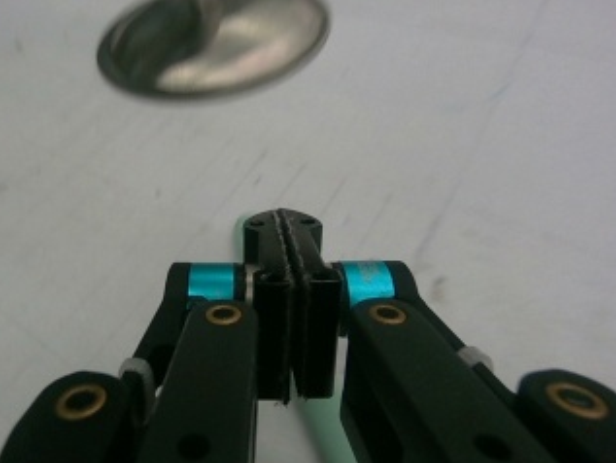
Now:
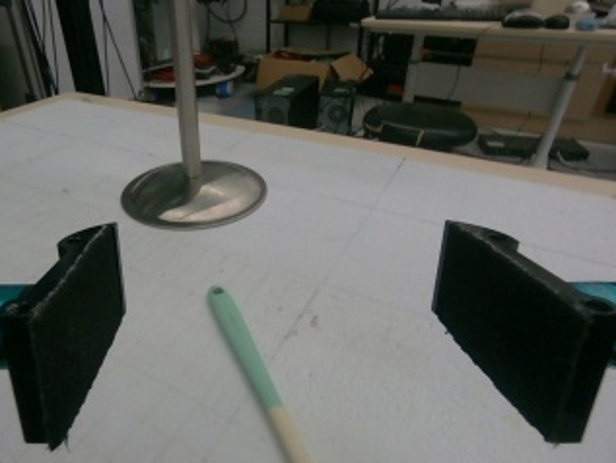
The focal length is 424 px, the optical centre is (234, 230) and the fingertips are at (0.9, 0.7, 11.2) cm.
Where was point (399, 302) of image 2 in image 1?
[610, 245]
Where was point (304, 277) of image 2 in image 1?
[410, 190]
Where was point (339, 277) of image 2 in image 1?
[477, 188]
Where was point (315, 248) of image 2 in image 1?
[427, 127]
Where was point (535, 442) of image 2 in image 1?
out of view
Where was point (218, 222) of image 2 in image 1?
[251, 87]
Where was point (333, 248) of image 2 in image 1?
[460, 126]
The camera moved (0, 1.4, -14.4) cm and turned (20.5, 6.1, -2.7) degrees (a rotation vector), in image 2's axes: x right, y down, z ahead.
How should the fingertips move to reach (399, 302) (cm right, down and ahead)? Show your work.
Same point in image 1: (610, 245)
Lens distortion: small
With the camera's turn undone = (610, 245) rotated by (-20.5, -6.1, 2.7) degrees = (558, 415)
Parallax in x = 558 − 399 = 159 px
Pixels from centre = 558 − 234 = 324 px
Depth = (focal length × move right − pixels from centre × move ahead) / parallax = (424 × 0 − 324 × (-14.4)) / 159 = (0 − (-4665.6)) / 159 = 4665.6 / 159 = 29.3 cm
Right of the camera = (x − centre x) × depth / focal length = (399 − 234) × 29.3 / 424 = 11.4 cm
Down from the camera = (y − centre y) × depth / focal length = (302 − 230) × 29.3 / 424 = 5.0 cm
From the fingertips = (right, down, depth) − fingertips = (11.4, 5.0, 29.3) − (0.9, 0.7, 11.2) = (10.5, 4.3, 18.1) cm
Between the fingers? no
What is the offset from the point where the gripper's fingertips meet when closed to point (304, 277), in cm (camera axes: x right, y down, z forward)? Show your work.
Same point in image 1: (410, 190)
Lens distortion: small
With the camera's turn undone = (410, 190) rotated by (-20.5, -6.1, 2.7) degrees = (362, 351)
Parallax in y = 351 − 277 = 74 px
Pixels from centre = 351 − 230 = 121 px
Depth = (focal length × move down − pixels from centre × move ahead) / parallax = (424 × 1.4 − 121 × (-14.4)) / 74 = (593.6 − (-1742.4)) / 74 = 2336 / 74 = 31.6 cm
Right of the camera = (x − centre x) × depth / focal length = (304 − 234) × 31.6 / 424 = 5.2 cm
Down from the camera = (y − centre y) × depth / focal length = (277 − 230) × 31.6 / 424 = 3.5 cm
From the fingertips = (right, down, depth) − fingertips = (5.2, 3.5, 31.6) − (0.9, 0.7, 11.2) = (4.3, 2.8, 20.4) cm
Between the fingers? no
